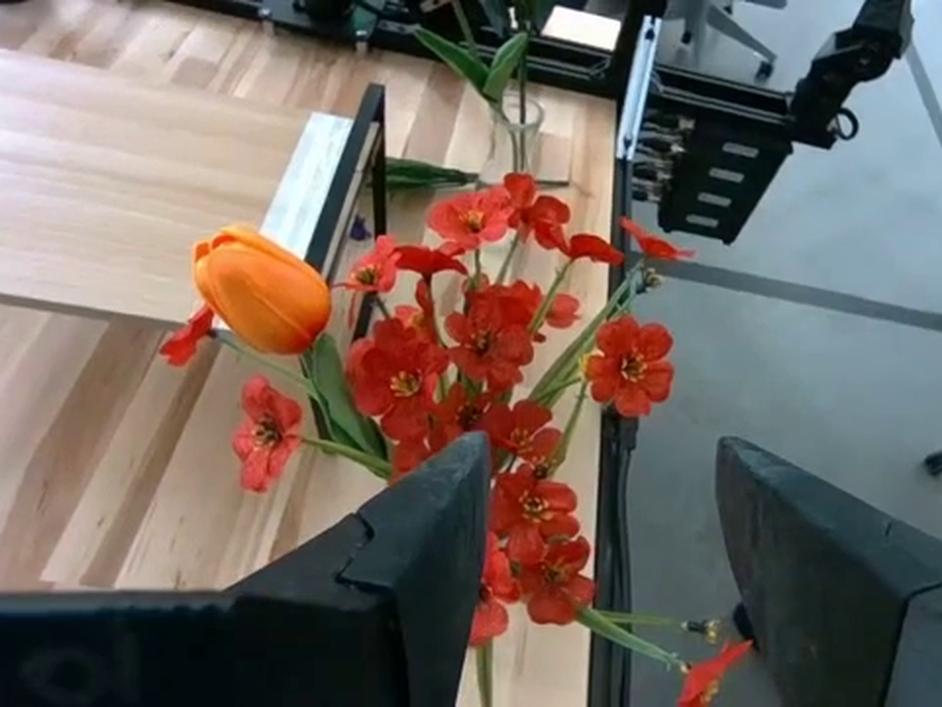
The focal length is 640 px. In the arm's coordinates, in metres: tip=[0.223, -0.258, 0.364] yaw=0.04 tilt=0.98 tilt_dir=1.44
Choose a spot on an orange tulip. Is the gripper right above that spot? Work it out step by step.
Orange tulip: at (263, 291)
Spot straight below the gripper: (503, 618)
Error right in the image: about -0.085 m
Error up in the image: about 0.080 m
Image right, in the arm's axes = (cos(yaw), sin(yaw)) = (cos(0.04), sin(0.04)) = (0.999, 0.040)
Image up, in the arm's axes = (-sin(yaw), cos(yaw)) = (-0.040, 0.999)
Move = error right * image right + error up * image up = -0.085 * (0.999, 0.040) + 0.080 * (-0.040, 0.999) = (-0.088, 0.077) m
Goal = tip + move = (0.223, -0.258) + (-0.088, 0.077) = (0.135, -0.181) m
Distance to move = sqrt((-0.088)^2 + 0.077^2) = 0.117 m
Lined up (within 0.02 m)? 0.117 >= 0.02, so no
